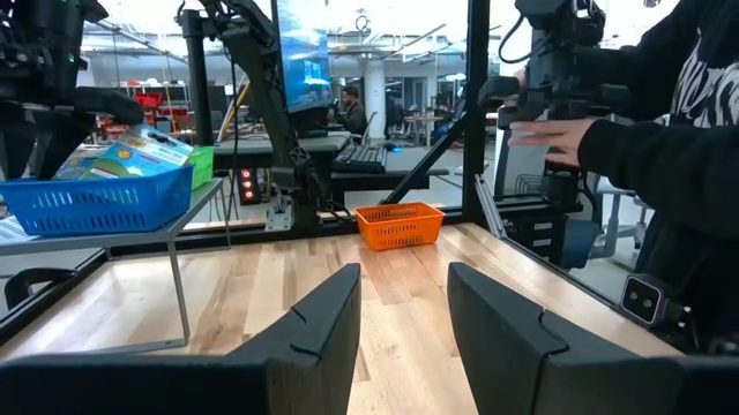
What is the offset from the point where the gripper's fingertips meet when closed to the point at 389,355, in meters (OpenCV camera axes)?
(0.007, 0.131, 0.277)

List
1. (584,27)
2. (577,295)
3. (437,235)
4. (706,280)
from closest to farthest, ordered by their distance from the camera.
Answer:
(706,280), (584,27), (577,295), (437,235)

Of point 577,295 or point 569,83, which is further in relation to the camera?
point 577,295

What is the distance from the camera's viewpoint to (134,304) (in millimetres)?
507

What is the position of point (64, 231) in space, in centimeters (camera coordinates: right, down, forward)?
(-30.2, 1.9, 36.1)

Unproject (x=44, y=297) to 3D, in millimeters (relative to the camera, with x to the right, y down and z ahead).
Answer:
(-450, 119, 506)

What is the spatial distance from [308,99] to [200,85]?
0.323 metres

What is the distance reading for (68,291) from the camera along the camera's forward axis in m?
0.550

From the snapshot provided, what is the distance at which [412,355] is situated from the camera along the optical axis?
1.265 feet

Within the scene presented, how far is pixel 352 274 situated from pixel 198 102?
1197mm

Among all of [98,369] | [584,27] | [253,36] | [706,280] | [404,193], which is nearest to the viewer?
[98,369]

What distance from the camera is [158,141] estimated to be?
1.393 feet

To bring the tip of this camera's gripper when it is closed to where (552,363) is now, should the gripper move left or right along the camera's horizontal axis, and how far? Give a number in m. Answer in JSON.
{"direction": "right", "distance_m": 0.018}

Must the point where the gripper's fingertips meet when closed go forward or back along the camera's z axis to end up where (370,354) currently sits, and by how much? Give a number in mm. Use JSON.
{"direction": "forward", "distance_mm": 281}

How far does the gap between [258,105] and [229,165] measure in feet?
1.705

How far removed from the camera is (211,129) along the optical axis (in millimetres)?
1154

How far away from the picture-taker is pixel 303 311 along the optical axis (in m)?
0.074

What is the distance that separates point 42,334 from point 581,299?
0.669 metres

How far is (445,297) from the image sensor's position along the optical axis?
0.500m

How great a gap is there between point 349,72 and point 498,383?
12.999 ft

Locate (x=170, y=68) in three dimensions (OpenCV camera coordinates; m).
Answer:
(-2.105, -1.486, 3.849)

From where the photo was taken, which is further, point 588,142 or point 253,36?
point 253,36

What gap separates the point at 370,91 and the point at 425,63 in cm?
63.7

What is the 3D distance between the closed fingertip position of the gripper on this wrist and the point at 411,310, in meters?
0.378

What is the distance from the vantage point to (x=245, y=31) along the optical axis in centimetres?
58.1

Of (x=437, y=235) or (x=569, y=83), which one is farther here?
(x=437, y=235)

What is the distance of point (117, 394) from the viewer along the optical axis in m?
0.036
